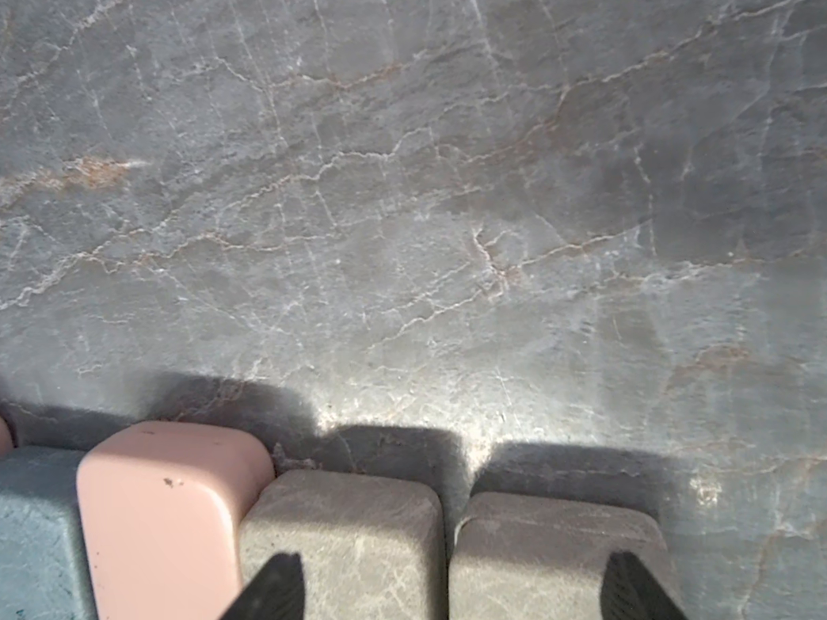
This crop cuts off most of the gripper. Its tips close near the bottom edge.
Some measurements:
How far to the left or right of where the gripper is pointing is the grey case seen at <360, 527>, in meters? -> left by 0.027 m
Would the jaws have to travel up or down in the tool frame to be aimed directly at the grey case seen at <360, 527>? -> down
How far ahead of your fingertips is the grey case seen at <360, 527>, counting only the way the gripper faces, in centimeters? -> 5.5 cm
